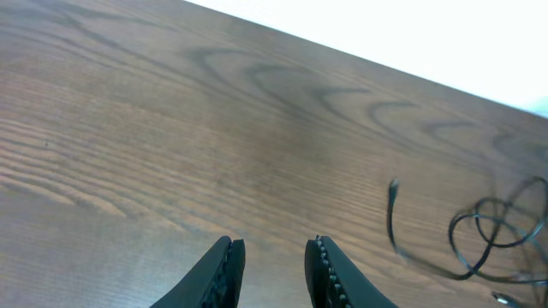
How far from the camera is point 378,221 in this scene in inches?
15.56

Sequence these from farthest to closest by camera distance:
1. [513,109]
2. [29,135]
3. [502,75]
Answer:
[513,109] > [502,75] > [29,135]

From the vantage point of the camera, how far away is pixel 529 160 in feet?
1.602

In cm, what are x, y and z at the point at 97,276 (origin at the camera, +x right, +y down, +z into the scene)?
(-20.0, 13.7, 30.8)

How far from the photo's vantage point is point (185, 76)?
41.0cm

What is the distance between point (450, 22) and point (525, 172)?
0.967 ft

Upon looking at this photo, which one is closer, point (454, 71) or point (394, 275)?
point (394, 275)

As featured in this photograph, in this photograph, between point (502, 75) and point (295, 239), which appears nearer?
point (295, 239)

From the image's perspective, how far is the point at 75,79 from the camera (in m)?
0.376

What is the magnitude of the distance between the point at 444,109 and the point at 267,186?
351 mm

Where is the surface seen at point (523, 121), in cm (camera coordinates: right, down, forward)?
(46.6, -6.3, 51.7)

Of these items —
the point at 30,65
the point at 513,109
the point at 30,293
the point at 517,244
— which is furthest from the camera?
the point at 513,109

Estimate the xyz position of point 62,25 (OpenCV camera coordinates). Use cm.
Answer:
(-30.8, -18.7, 39.8)

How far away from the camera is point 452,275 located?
0.390m

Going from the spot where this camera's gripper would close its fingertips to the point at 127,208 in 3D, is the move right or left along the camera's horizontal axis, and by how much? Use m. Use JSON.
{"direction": "left", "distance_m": 0.180}

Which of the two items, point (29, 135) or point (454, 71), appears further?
point (454, 71)

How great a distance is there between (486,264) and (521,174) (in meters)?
0.184

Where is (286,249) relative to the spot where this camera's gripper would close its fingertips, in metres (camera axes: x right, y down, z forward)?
(0.014, 0.089, 0.263)

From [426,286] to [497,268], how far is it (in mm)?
126

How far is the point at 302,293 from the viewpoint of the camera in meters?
0.344

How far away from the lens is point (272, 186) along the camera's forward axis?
382 mm

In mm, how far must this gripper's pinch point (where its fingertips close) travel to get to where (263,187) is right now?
284

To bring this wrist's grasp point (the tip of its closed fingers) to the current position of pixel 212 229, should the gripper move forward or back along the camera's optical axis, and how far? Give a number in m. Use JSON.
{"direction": "forward", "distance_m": 0.253}

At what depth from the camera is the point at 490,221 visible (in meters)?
0.432

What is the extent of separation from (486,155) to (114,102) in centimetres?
59.5

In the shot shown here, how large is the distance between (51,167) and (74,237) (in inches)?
3.62

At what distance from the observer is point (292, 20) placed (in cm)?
45.5
